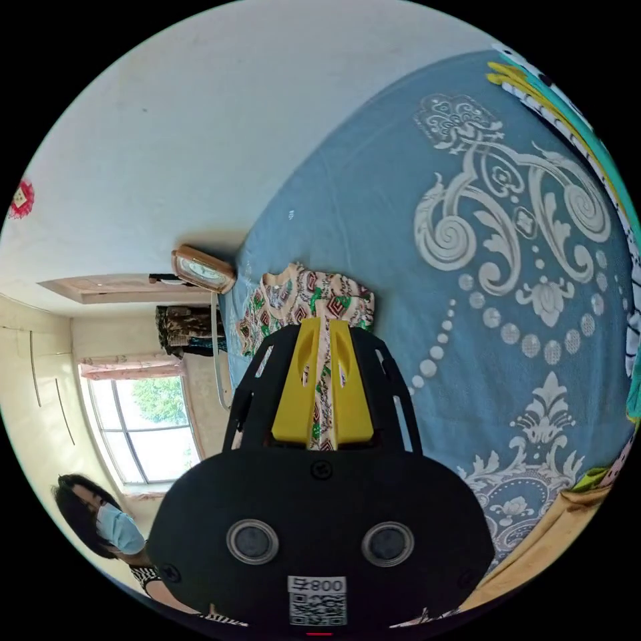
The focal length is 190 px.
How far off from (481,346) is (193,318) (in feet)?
9.434

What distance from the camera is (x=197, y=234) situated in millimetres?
727

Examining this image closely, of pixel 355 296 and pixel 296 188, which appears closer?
pixel 355 296

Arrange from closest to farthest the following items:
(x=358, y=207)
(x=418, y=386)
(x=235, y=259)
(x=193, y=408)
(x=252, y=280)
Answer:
(x=418, y=386) → (x=358, y=207) → (x=252, y=280) → (x=235, y=259) → (x=193, y=408)

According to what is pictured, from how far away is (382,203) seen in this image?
0.822ft

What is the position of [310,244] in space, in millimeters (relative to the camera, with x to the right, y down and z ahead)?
(-21, -188, 410)

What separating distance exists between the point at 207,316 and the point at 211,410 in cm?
208.6

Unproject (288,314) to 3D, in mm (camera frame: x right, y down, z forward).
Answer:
(-82, -31, 500)

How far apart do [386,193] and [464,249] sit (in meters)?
0.155

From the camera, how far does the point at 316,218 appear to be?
38.8 centimetres

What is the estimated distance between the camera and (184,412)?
118.46 inches

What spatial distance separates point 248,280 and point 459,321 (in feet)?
2.706

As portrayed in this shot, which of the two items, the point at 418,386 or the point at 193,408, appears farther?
the point at 193,408

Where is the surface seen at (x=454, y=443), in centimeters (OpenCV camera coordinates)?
(17.2, 14.8, 17.3)

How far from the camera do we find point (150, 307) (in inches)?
82.25

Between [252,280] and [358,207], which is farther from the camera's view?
[252,280]

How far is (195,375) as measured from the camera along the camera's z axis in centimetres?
303.6

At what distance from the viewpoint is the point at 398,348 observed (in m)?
0.251

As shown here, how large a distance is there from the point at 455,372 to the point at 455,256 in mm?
137

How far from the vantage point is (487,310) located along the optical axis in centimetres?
15.4

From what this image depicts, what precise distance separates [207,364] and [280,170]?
3.577m

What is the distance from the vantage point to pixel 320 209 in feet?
1.217

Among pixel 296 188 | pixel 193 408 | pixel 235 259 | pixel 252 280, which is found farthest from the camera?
pixel 193 408
